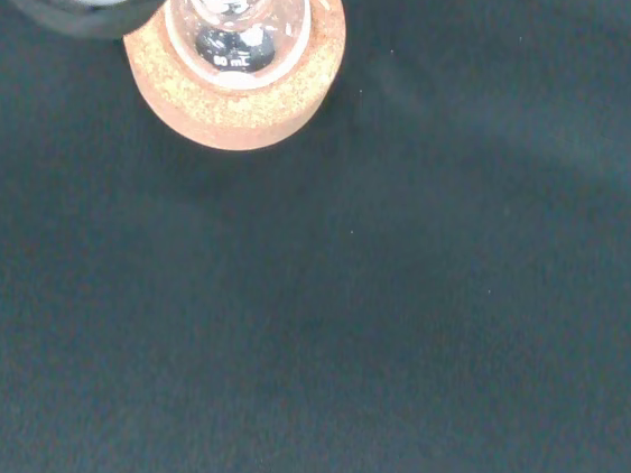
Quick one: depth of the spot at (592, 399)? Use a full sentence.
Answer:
The spot at (592, 399) appears at a camera distance of 27.8 cm.
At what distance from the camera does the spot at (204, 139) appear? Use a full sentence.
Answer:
The depth of the spot at (204, 139) is 25.6 cm.
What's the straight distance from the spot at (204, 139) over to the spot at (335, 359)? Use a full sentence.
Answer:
The vector from the spot at (204, 139) to the spot at (335, 359) has a length of 9.7 cm.
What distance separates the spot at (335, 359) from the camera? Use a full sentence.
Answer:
The spot at (335, 359) sits 26.3 cm from the camera.
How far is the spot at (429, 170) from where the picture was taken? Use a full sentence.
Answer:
Looking through the camera, the spot at (429, 170) is about 27.9 cm away.
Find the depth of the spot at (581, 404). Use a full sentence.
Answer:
The distance from the camera to the spot at (581, 404) is 27.7 cm.
